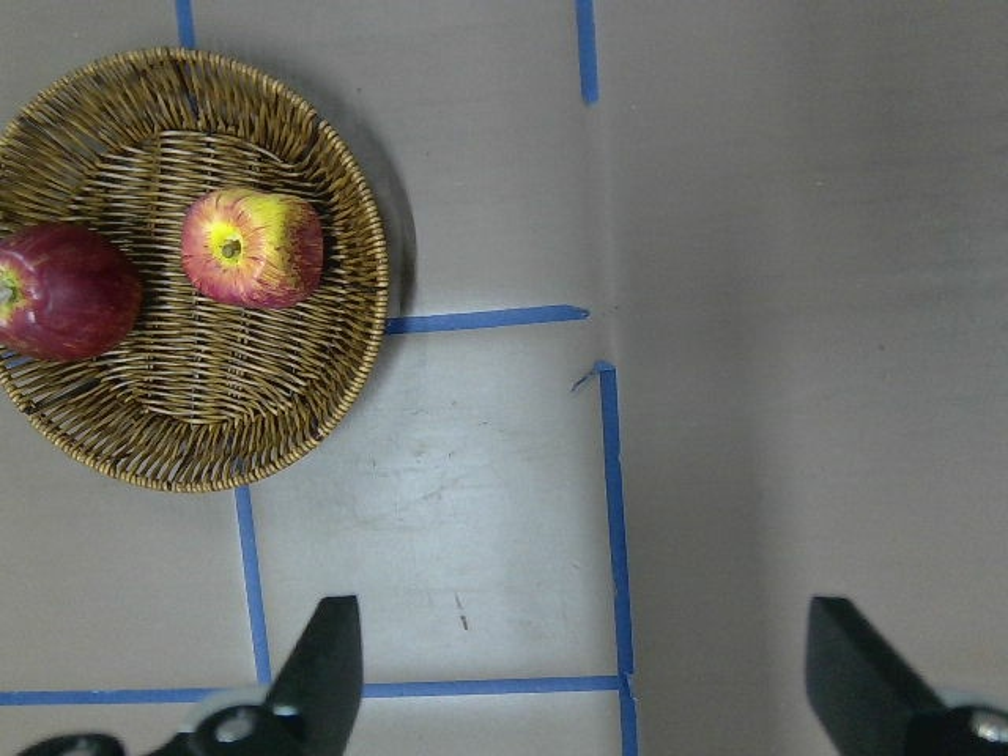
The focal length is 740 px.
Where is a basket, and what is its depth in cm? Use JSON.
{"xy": [214, 394], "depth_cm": 45.7}
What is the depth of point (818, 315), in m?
0.43
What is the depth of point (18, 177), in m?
0.42
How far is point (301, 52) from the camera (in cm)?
42.7
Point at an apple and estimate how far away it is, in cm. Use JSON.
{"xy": [249, 243], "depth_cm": 37.5}
